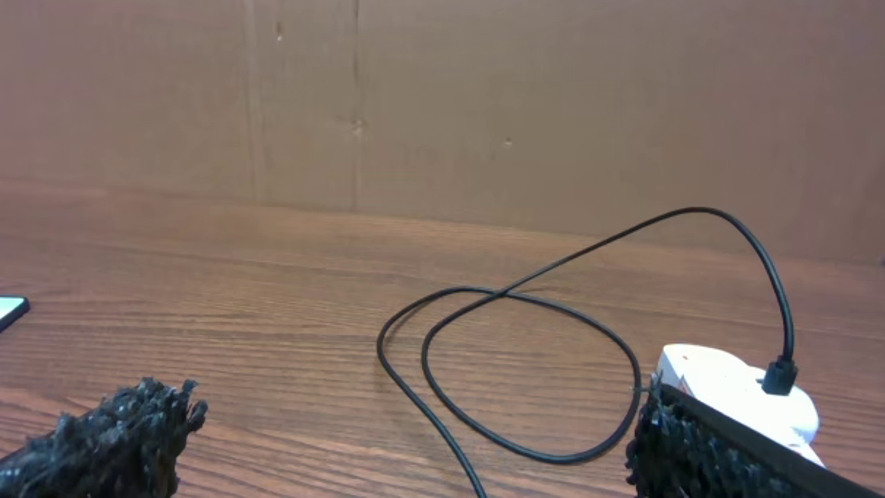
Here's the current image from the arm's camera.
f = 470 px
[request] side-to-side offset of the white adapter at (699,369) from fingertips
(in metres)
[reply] Lining my fingers up with the white adapter at (699,369) takes a sideways move of 0.187 m to the right.
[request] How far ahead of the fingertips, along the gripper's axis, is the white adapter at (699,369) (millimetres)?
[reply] Looking down the gripper's axis, the fingertips are behind the white adapter at (699,369) by 175 mm.
